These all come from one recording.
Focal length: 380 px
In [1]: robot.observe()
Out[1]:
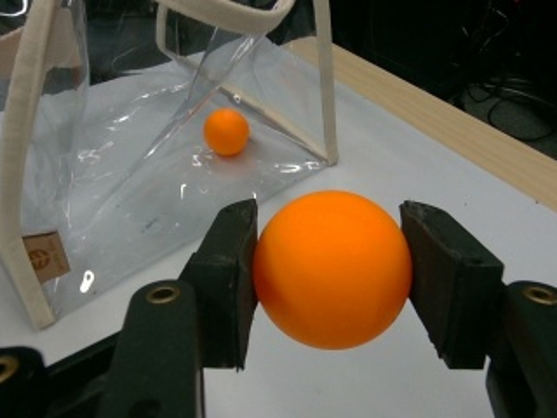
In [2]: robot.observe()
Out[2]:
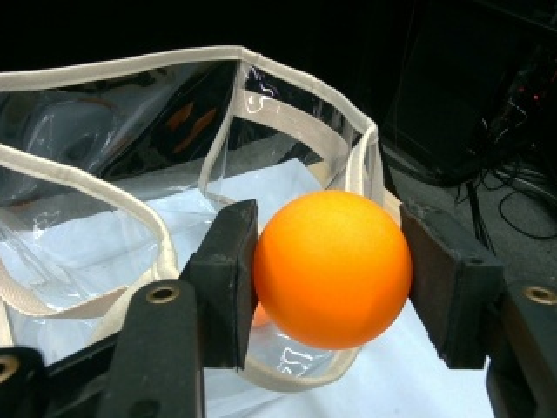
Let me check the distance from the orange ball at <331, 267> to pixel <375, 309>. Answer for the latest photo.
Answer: 1.4 cm
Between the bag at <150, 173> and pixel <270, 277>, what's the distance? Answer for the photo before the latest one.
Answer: 27.5 cm
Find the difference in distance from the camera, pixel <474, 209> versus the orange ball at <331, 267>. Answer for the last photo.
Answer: 137.8 cm
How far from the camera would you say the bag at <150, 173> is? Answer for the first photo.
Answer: 33.3 cm
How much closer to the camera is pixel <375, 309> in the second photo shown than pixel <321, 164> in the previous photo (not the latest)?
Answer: 25.0 cm
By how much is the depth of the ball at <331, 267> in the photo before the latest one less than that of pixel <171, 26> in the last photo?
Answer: 82.5 cm
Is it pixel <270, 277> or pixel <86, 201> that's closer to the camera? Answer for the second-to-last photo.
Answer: pixel <270, 277>
